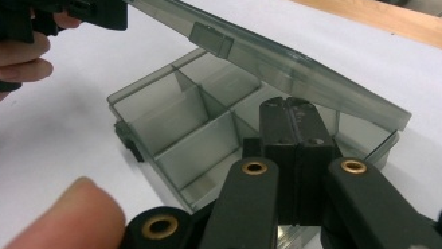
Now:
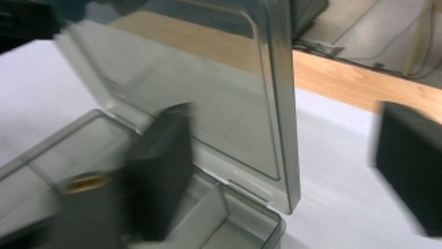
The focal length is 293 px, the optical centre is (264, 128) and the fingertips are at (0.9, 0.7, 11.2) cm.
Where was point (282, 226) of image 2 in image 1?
[396, 136]
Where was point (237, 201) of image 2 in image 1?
[351, 118]
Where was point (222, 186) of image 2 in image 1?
[340, 106]
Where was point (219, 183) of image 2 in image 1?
[338, 104]
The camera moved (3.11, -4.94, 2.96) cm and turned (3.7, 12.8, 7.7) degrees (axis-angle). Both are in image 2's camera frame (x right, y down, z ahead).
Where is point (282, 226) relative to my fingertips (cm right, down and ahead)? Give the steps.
Match in image 1: (396, 136)
Lens distortion: small
Without the rotation = (396, 136) rotated by (-3.7, -12.8, -7.7) degrees = (325, 141)
Parallax in y = 141 - 226 = -85 px
Pixels from centre = 141 - 128 = 13 px
Depth = (focal length * move down - pixels from centre * move ahead) / parallax = (293 * (-4.94) - 13 * 2.96) / (-85) = (-1447.42 - 38.48) / (-85) = -1485.9 / (-85) = 17.5 cm
Right of the camera = (x - centre x) * depth / focal length = (282 - 264) * 17.5 / 293 = 1.1 cm
Down from the camera = (y - centre y) * depth / focal length = (226 - 128) * 17.5 / 293 = 5.9 cm
From the fingertips = (right, down, depth) - fingertips = (1.1, 5.9, 17.5) - (0.9, 0.7, 11.2) = (0.2, 5.2, 6.3) cm
Between the fingers? no
